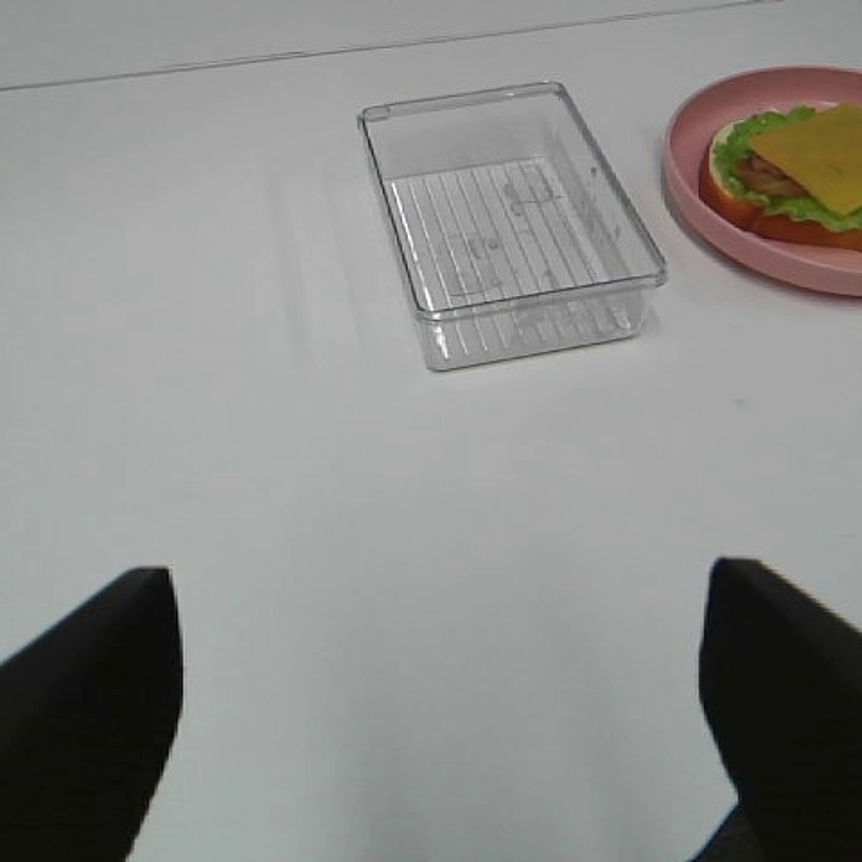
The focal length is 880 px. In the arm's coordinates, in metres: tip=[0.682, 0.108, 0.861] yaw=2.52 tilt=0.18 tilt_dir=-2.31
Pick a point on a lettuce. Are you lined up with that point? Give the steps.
Lettuce: pixel (731, 151)
Where the gripper would land: (412, 347)
Error right in the image: about 0.169 m
Error up in the image: about 0.098 m
Image right, in the arm's axes = (cos(yaw), sin(yaw)) = (cos(2.52), sin(2.52)) = (-0.813, 0.582)
Image up, in the arm's axes = (-sin(yaw), cos(yaw)) = (-0.582, -0.813)
Move = error right * image right + error up * image up = 0.169 * (-0.813, 0.582) + 0.098 * (-0.582, -0.813) = (-0.194, 0.019) m
Target = tip + move = (0.682, 0.108) + (-0.194, 0.019) = (0.488, 0.127) m
Distance to move = sqrt((-0.194)^2 + 0.019^2) = 0.195 m
Lined up (within 0.02 m)? 0.195 >= 0.02, so no
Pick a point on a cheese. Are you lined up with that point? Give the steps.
Cheese: pixel (846, 153)
Where the gripper would land: (412, 347)
Error right in the image: about 0.223 m
Error up in the image: about 0.096 m
Image right, in the arm's axes = (cos(yaw), sin(yaw)) = (cos(2.52), sin(2.52)) = (-0.813, 0.582)
Image up, in the arm's axes = (-sin(yaw), cos(yaw)) = (-0.582, -0.813)
Move = error right * image right + error up * image up = 0.223 * (-0.813, 0.582) + 0.096 * (-0.582, -0.813) = (-0.237, 0.052) m
Target = tip + move = (0.682, 0.108) + (-0.237, 0.052) = (0.445, 0.160) m
Distance to move = sqrt((-0.237)^2 + 0.052^2) = 0.243 m
Lined up (within 0.02 m)? 0.243 >= 0.02, so no
